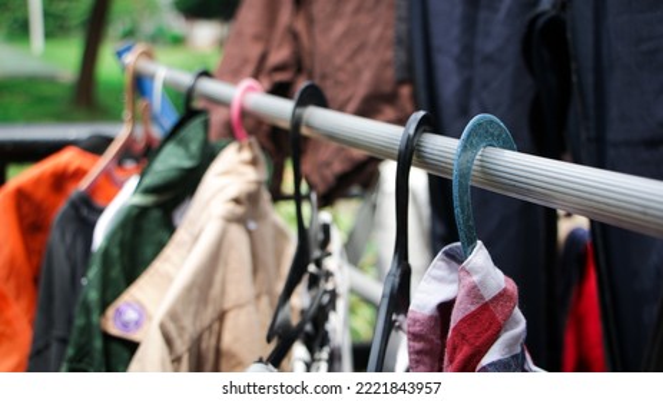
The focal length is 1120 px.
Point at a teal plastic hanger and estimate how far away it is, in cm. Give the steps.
Location: (464, 171)
Endpoints: (464, 255), (486, 115)
Apparent size = sqrt((486 - 464)**2 + (255 - 115)**2) = 142 px
True size ~ 9.1 cm
Distance = focal length * true size / apparent size = 1120 * 9.1 / 142 = 71.8 cm
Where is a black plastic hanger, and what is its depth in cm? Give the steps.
Location: (304, 239)
Endpoints: (275, 365), (310, 82)
Apparent size = sqrt((310 - 275)**2 + (365 - 82)**2) = 285 px
True size ~ 24.6 cm
Distance = focal length * true size / apparent size = 1120 * 24.6 / 285 = 96.7 cm
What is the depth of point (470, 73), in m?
1.17
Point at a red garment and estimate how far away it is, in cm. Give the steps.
Location: (584, 325)
Endpoints: (582, 371), (589, 244)
Apparent size = sqrt((589 - 582)**2 + (371 - 244)**2) = 127 px
True size ~ 13.9 cm
Distance = focal length * true size / apparent size = 1120 * 13.9 / 127 = 122.6 cm
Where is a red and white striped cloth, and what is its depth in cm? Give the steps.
Location: (466, 317)
Endpoints: (440, 252), (487, 370)
Apparent size = sqrt((487 - 440)**2 + (370 - 252)**2) = 127 px
True size ~ 8.1 cm
Distance = focal length * true size / apparent size = 1120 * 8.1 / 127 = 71.4 cm
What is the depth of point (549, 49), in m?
1.05
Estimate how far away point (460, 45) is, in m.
1.17
